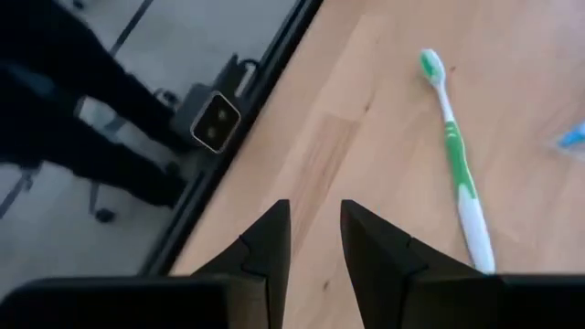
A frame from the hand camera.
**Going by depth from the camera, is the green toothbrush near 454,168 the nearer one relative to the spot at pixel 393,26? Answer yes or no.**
yes

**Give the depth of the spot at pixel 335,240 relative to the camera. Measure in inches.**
That's 8.9 inches.

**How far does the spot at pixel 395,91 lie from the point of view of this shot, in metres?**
Roughly 0.253 metres from the viewpoint.

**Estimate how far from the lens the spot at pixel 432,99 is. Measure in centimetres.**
About 24.1 centimetres.

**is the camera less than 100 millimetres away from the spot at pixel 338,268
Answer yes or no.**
no

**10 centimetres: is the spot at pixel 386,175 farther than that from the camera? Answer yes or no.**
yes

